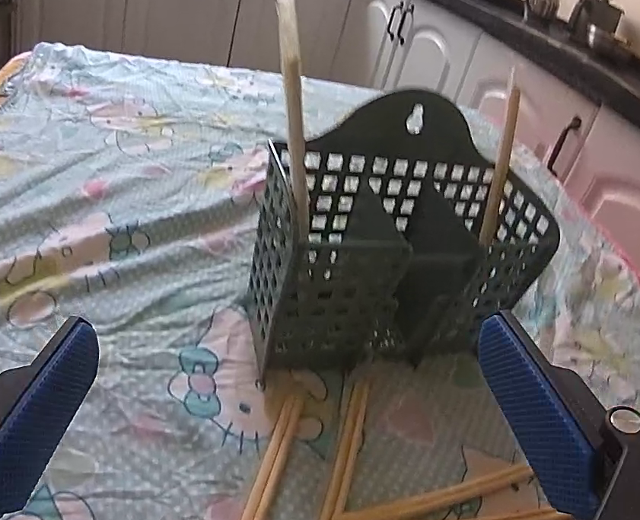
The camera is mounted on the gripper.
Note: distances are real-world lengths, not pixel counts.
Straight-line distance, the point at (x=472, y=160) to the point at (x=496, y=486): 211 mm.
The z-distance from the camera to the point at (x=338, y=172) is 276 mm.
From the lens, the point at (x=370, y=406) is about 280 mm away.
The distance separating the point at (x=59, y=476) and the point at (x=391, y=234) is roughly 213 mm.
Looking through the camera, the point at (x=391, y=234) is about 245 mm away.
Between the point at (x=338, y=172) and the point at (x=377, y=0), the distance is 1357 mm.
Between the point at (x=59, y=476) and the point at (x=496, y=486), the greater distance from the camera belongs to the point at (x=496, y=486).
